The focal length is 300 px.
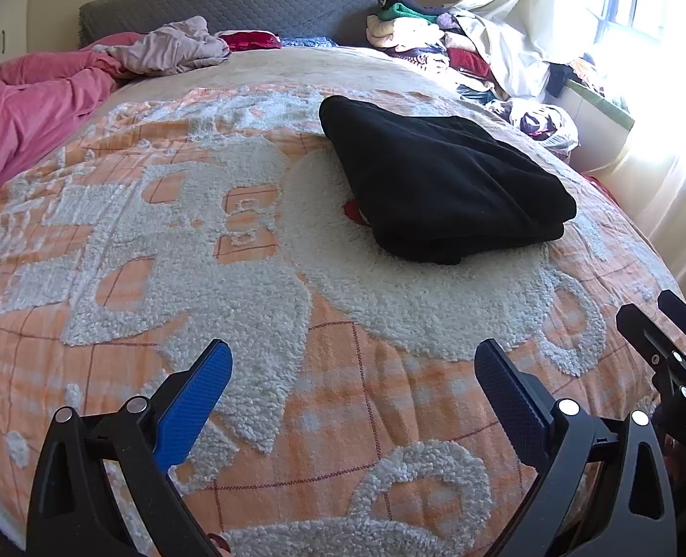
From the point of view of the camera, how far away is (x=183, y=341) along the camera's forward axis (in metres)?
0.14

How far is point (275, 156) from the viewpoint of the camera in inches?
11.48

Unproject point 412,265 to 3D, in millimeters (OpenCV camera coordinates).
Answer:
(48, -9, 203)

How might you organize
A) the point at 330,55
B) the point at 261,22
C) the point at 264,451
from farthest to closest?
the point at 261,22 → the point at 330,55 → the point at 264,451

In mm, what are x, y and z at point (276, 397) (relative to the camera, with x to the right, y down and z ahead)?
(-32, 57, 133)

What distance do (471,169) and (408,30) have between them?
5.402ft

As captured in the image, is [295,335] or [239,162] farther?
[239,162]

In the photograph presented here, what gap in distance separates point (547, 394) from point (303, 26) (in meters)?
2.12

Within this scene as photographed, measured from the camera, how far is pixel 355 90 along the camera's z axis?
1.898ft

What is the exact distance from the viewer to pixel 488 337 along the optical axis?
0.551 ft

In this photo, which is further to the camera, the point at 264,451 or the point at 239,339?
the point at 239,339

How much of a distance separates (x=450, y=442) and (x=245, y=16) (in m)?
2.15

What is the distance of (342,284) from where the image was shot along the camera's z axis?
0.593ft

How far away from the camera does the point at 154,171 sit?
0.842ft

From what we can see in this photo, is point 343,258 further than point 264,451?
Yes

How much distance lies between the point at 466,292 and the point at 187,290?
18.0cm

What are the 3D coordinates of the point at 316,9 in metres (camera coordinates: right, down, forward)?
(-0.185, -1.699, 1.327)

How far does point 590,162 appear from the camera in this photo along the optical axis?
3.781 feet

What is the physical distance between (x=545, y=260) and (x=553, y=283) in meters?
0.03

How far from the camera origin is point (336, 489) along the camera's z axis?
0.11 meters

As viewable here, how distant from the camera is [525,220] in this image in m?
0.20

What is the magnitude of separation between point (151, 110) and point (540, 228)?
60.2 cm

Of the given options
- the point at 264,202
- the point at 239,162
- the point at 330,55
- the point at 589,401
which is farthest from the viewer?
the point at 330,55
